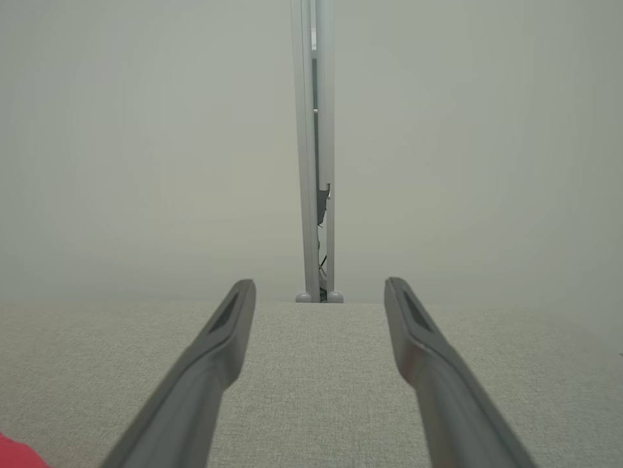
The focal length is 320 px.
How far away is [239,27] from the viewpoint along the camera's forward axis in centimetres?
62.7

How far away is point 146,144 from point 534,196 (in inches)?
32.21

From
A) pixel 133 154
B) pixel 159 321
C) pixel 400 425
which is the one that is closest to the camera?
pixel 400 425

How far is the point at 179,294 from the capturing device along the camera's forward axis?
0.79m

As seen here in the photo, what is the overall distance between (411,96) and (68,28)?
681 millimetres

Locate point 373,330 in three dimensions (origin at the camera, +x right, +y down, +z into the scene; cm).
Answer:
(7.6, 11.9, 38.4)

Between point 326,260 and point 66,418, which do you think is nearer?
point 66,418

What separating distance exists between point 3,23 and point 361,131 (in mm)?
749

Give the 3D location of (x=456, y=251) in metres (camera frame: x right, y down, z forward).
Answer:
(0.322, 0.040, 0.708)

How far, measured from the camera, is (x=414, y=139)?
655 millimetres

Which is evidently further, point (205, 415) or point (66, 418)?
point (66, 418)

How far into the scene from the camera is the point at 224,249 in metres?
0.75

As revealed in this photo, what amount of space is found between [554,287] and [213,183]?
0.80 m

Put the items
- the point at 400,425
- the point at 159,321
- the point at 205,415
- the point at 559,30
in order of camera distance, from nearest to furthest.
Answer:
the point at 205,415, the point at 400,425, the point at 159,321, the point at 559,30

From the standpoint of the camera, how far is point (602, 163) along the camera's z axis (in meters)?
0.63

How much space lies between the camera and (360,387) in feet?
0.93

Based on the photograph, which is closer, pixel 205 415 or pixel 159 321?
pixel 205 415

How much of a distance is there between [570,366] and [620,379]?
0.04 meters

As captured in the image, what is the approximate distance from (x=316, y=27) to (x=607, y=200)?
2.229 ft

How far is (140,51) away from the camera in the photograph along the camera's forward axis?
0.65 metres

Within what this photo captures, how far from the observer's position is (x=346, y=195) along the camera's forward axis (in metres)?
0.70

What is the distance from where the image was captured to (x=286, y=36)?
0.63m

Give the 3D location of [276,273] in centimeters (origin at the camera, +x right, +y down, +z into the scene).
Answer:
(-8.3, 9.4, 76.0)
